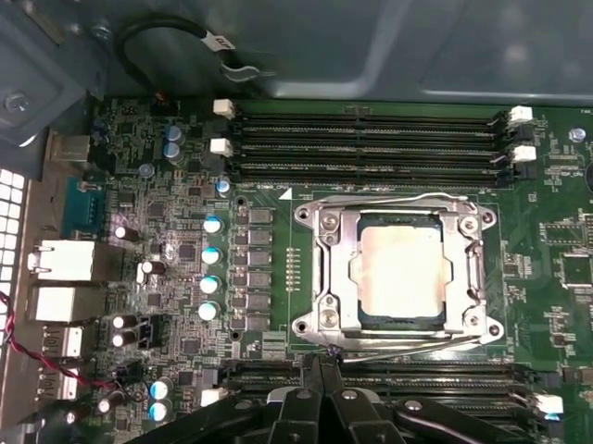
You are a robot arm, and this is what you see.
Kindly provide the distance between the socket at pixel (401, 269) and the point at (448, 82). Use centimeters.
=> 9.7
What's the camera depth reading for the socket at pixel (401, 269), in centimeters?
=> 17.7
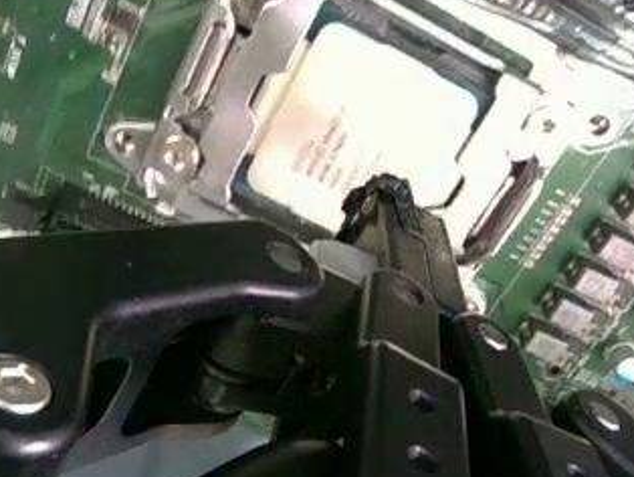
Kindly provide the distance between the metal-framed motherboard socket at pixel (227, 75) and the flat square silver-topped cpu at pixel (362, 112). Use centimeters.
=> 3.0
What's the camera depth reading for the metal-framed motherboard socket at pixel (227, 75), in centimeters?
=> 17.7
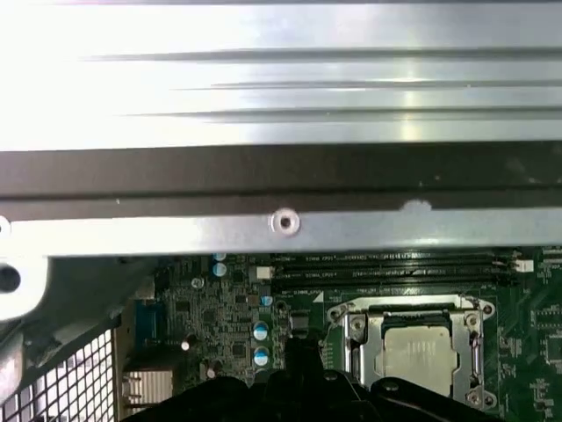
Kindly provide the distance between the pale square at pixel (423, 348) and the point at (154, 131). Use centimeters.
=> 21.4
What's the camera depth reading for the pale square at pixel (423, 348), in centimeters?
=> 20.4
